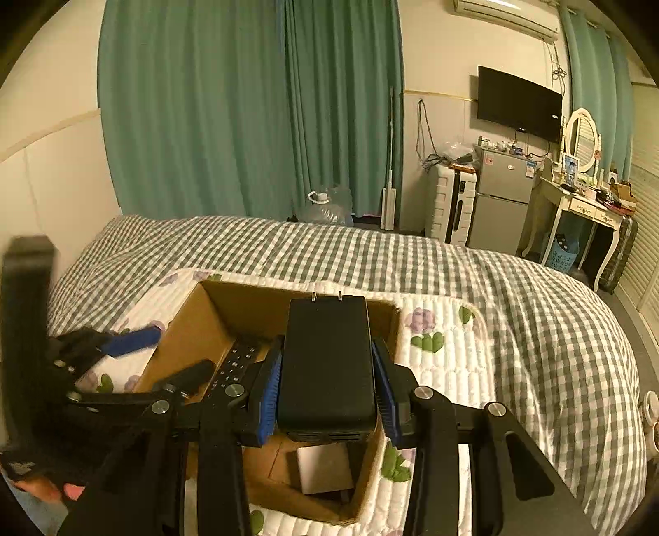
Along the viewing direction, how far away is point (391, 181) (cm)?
Maybe 194.2 cm.
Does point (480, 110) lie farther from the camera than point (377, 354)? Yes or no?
yes
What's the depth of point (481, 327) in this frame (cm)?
Its depth is about 29.6 cm.
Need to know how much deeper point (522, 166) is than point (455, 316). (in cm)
83.5 cm.
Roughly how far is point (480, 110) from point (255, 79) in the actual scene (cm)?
Best guess: 158.1 cm.
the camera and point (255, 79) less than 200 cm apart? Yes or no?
yes
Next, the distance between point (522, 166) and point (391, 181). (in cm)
roughly 107.5 cm
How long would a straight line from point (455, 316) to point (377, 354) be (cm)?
It comes to 26.7 cm.
